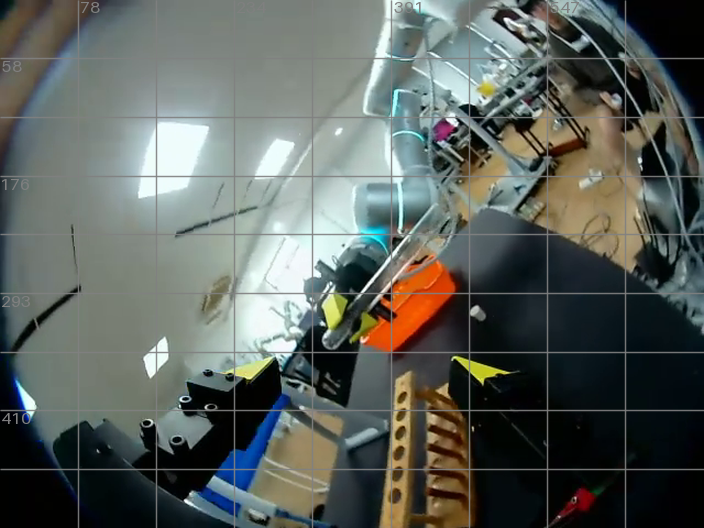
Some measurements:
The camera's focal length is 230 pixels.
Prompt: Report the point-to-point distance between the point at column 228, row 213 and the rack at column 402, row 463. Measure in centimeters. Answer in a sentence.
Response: Measured in 3D, the distance from the point at column 228, row 213 to the rack at column 402, row 463 is 332 cm.

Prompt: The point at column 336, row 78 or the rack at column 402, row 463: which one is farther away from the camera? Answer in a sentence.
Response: For the point at column 336, row 78 versus the rack at column 402, row 463, the deeper object is the point at column 336, row 78.

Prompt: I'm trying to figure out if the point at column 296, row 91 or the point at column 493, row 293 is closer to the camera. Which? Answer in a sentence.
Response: Of the point at column 296, row 91 and the point at column 493, row 293, the camera is closer to the point at column 493, row 293.

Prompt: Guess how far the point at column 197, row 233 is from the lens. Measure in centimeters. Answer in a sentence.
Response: The point at column 197, row 233 appears at a camera distance of 228 cm.

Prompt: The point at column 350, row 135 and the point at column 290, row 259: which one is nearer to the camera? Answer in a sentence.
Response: In this photo, of the point at column 350, row 135 and the point at column 290, row 259, the one closer to the camera is the point at column 350, row 135.

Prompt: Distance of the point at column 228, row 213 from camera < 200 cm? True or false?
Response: false

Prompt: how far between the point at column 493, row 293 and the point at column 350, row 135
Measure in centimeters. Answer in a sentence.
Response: The Euclidean distance from the point at column 493, row 293 to the point at column 350, row 135 measures 523 cm.

